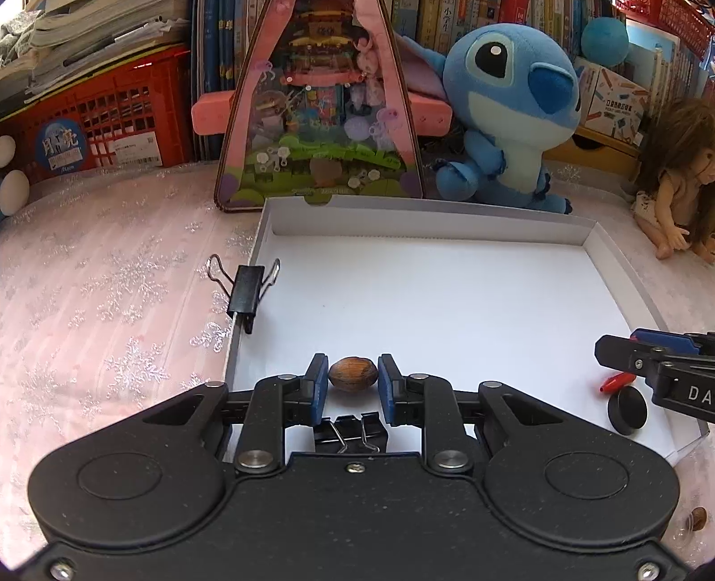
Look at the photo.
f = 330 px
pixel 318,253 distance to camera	9.4in
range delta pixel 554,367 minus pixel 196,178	-4.4in
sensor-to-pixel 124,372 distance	6.3in
